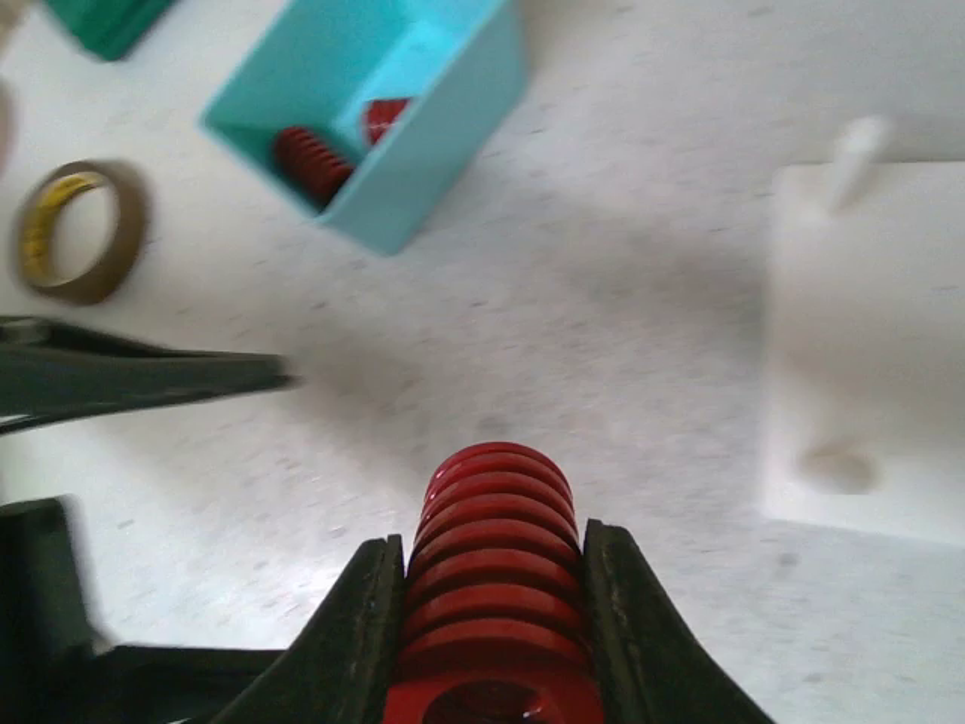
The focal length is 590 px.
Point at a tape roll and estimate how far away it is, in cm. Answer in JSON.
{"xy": [82, 177], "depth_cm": 40.3}
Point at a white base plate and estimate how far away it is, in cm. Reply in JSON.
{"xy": [866, 312], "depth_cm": 24.6}
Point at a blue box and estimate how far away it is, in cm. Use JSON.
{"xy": [333, 56], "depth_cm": 33.5}
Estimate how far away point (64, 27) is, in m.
0.390
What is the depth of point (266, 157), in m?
0.331
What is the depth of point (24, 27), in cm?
47.4
